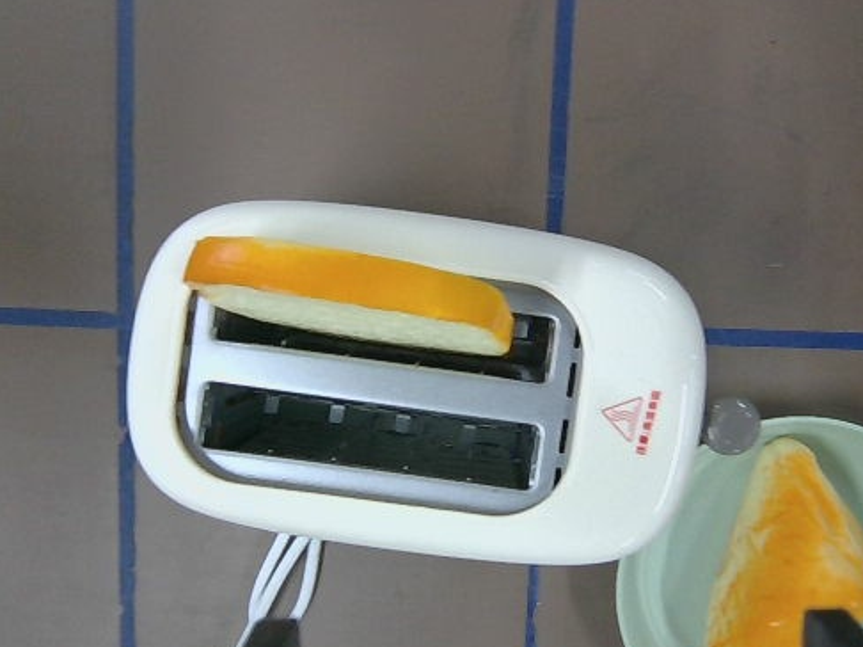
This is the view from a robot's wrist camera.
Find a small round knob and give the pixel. <730, 425>
